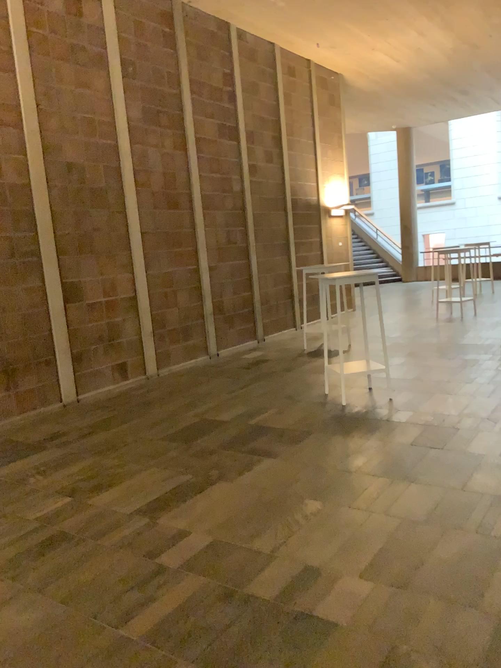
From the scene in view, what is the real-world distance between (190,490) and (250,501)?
0.44 metres

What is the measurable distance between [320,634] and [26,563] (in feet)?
5.08

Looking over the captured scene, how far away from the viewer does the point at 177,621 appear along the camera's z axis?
2256 mm

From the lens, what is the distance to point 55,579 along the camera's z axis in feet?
8.63

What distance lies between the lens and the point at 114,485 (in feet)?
12.1

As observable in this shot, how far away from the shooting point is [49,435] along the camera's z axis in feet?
15.6

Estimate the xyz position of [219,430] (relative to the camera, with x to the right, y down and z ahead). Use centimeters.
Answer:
(-27, 81, 461)

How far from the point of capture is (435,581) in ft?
7.77

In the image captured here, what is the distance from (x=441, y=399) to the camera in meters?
4.86

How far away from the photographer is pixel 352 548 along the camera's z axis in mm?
2682

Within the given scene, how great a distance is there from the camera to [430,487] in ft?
10.7

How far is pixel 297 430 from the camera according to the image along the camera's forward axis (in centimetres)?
445

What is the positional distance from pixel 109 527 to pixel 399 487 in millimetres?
1675

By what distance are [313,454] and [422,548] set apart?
1.36 meters

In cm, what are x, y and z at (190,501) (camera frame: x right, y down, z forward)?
(-37, 101, 335)

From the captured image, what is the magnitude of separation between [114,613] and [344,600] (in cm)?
96

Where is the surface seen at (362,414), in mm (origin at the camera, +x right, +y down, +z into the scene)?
(933, 696, 4688)
